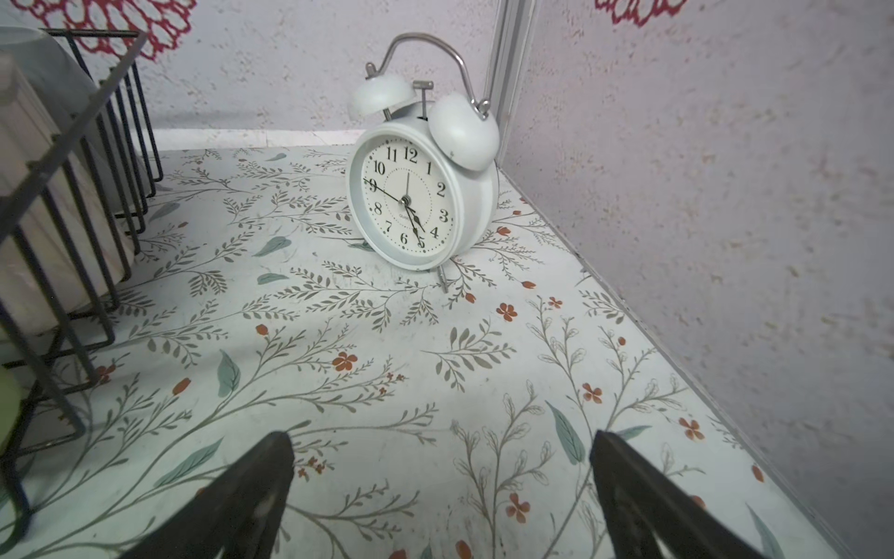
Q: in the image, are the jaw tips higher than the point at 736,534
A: yes
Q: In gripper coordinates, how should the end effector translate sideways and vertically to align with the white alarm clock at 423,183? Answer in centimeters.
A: left 1.6, up 4.2
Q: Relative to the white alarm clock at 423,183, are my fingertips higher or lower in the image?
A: lower
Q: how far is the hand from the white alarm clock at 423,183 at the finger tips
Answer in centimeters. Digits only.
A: 16.9
